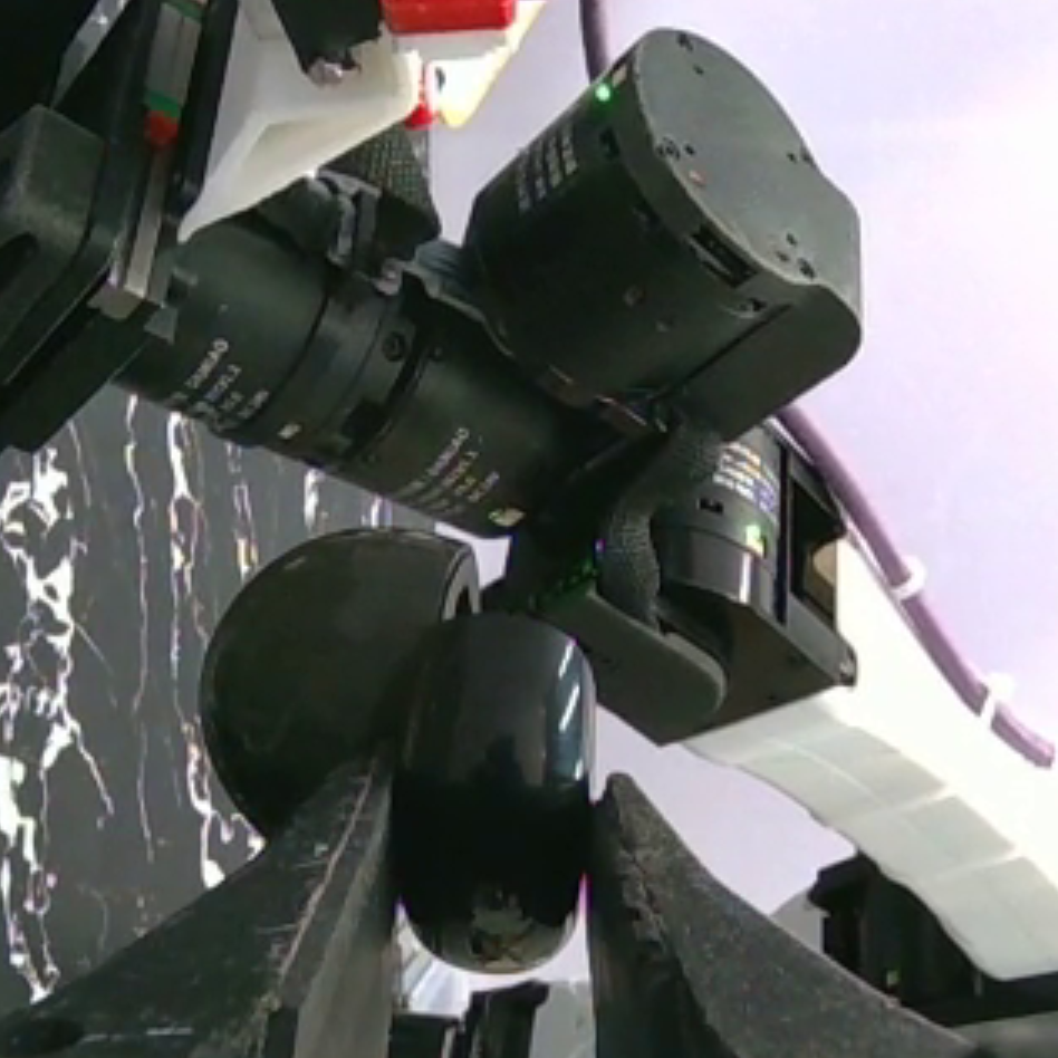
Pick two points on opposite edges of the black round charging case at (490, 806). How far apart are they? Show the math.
Actual size ≈ 4.0 cm
Opposite edges: (482, 971), (501, 614)
Size in the image = √((501 - 482)² + (971 - 614)²) = 358 px
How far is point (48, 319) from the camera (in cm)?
22.4
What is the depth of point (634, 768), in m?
0.95
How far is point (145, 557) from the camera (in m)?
0.49
